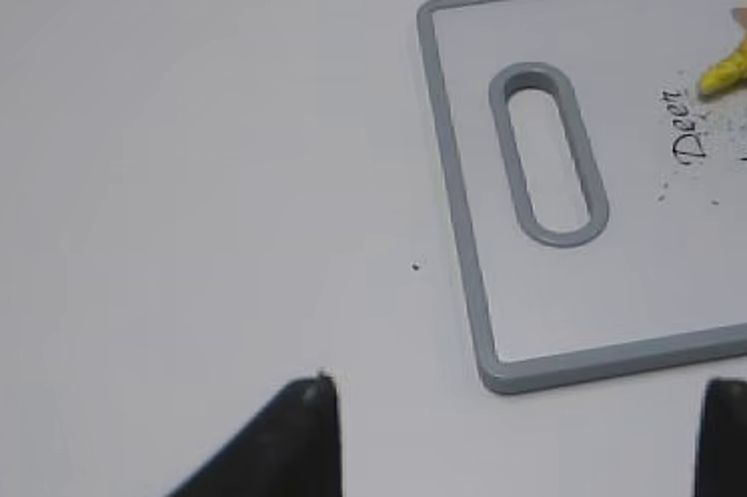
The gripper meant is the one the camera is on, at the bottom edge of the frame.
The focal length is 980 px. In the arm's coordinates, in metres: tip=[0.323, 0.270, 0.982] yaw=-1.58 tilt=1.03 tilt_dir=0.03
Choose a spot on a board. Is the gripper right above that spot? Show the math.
Board: pixel (653, 343)
Where the gripper would land: below the image
Gap right in the image ~ 0.042 m
Gap up in the image ~ 0.131 m
Image right, in the arm's axes = (cos(yaw), sin(yaw)) = (cos(-1.58), sin(-1.58)) = (-0.009, -1.000)
Image up, in the arm's axes = (-sin(yaw), cos(yaw)) = (1.000, -0.009)
Move = gap right * image right + gap up * image up = 0.042 * (-0.009, -1.000) + 0.131 * (1.000, -0.009) = (0.131, -0.043) m
Goal = tip + move = (0.323, 0.270) + (0.131, -0.043) = (0.454, 0.227) m
Distance to move = sqrt(0.131**2 + (-0.043)**2) = 0.138 m
Lined up (within 0.02 m)? 0.138 >= 0.02, so no
